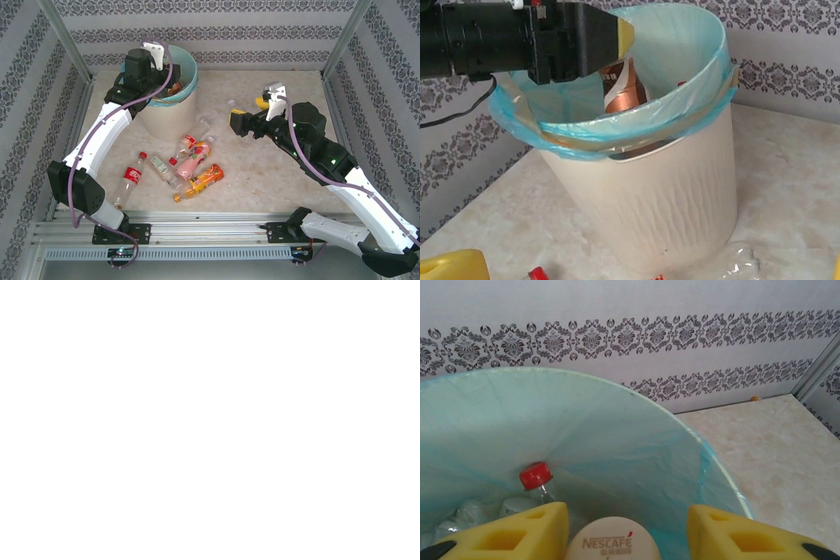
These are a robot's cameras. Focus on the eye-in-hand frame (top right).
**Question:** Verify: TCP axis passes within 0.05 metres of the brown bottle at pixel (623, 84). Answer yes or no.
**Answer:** No

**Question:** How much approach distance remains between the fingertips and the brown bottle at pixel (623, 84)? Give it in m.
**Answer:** 0.29 metres

